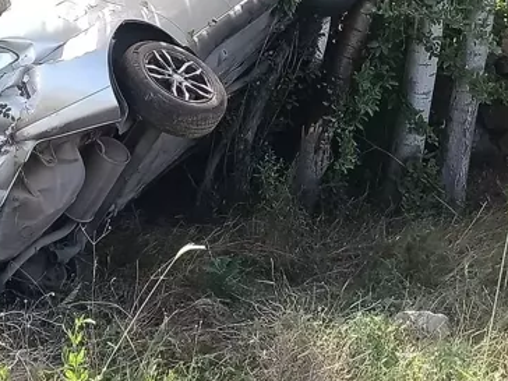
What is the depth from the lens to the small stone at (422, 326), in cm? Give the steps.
Edges: (395, 321), (450, 326)
True size across the view: about 23.9 cm
Apparent size = sqrt((450 - 395)^2 + (326 - 321)^2) = 55 px
Focal length: about 860 px
Distance = focal length * true size / apparent size = 860 * 23.9 / 55 = 373.7 cm
